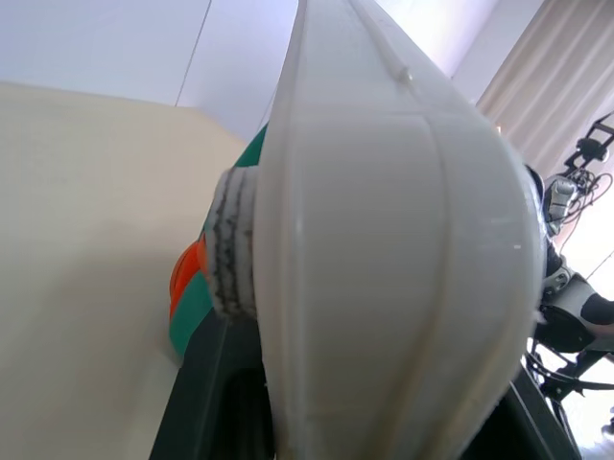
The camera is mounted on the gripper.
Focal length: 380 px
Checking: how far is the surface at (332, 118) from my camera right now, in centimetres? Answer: 7.1
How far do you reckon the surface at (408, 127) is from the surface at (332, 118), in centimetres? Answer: 1.4
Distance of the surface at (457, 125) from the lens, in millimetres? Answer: 71
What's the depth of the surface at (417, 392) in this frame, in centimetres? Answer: 6.6
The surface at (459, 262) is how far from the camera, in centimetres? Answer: 6.5
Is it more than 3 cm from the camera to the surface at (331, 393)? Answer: yes
